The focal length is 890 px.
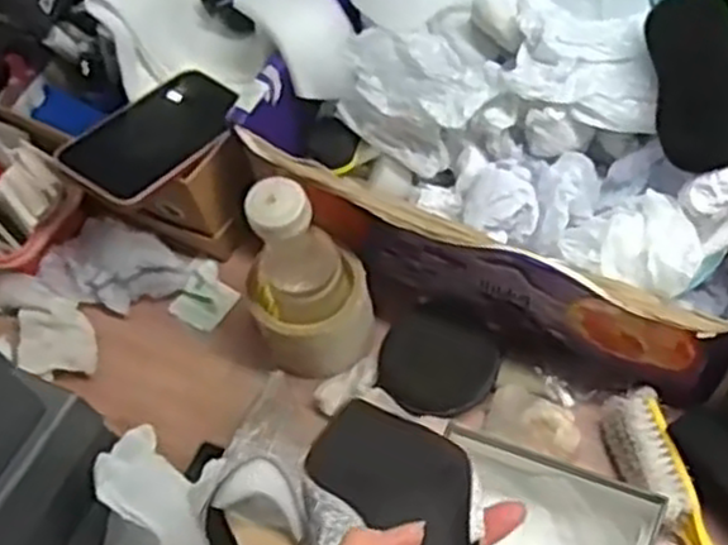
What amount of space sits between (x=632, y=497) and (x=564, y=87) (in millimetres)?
294

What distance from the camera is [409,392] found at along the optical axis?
698 millimetres

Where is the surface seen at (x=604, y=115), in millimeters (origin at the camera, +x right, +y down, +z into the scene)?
(176, -112, 627)

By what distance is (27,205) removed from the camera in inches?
30.03

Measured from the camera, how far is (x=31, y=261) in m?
0.781

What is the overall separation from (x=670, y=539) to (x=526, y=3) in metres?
0.412

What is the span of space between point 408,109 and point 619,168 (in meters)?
0.163

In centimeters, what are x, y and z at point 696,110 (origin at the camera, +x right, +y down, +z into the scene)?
(22.6, -10.9, 57.8)

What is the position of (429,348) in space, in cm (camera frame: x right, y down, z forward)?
(5.5, 6.0, 69.2)

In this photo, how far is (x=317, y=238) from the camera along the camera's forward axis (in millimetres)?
677

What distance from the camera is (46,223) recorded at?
0.779 m

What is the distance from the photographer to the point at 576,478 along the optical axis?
1.913 ft

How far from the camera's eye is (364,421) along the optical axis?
47.8 cm

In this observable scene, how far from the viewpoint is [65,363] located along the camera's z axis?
753 millimetres

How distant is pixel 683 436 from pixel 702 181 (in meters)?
0.201

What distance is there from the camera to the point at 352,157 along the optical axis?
2.390 feet

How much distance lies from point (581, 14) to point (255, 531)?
1.457ft
